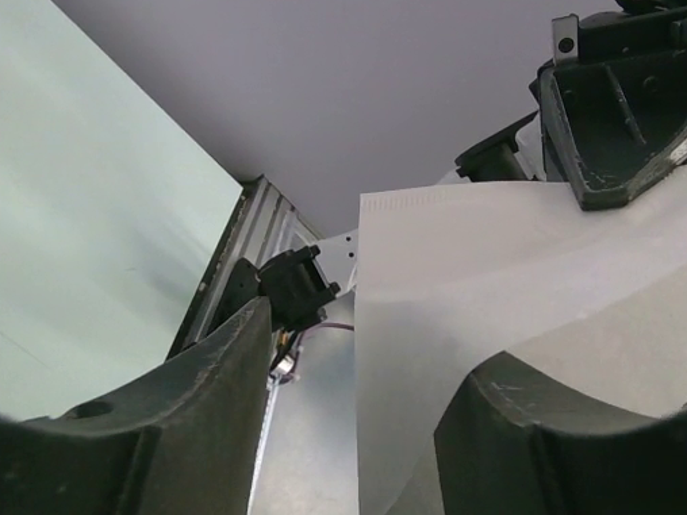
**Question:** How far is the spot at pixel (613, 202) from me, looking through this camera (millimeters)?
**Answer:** 153 millimeters

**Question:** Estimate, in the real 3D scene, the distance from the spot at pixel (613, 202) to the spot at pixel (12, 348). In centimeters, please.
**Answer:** 46.3 centimeters

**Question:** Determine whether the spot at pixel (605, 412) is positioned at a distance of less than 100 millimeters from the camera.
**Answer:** yes

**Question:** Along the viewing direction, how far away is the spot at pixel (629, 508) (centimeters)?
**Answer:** 4.5 centimeters

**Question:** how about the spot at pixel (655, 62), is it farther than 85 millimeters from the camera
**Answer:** yes

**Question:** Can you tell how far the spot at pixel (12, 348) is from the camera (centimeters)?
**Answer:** 43.9 centimeters

